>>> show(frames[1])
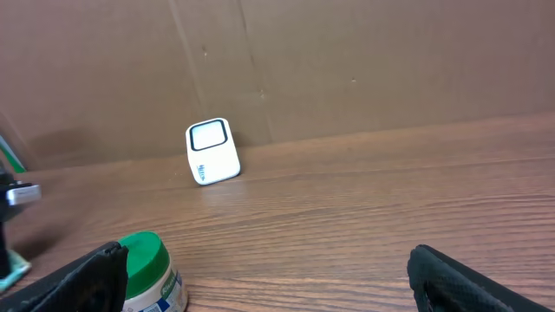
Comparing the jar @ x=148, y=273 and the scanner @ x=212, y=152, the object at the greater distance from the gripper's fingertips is the scanner.
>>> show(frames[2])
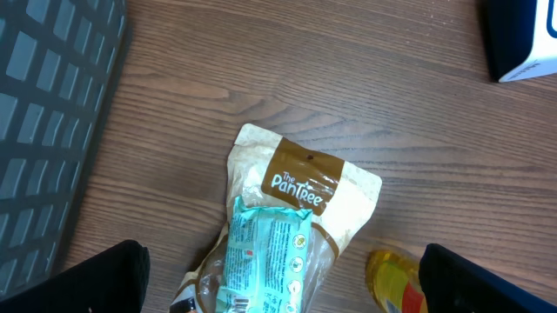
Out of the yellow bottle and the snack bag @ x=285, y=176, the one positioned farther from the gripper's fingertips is the yellow bottle.
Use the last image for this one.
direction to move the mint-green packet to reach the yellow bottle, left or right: right
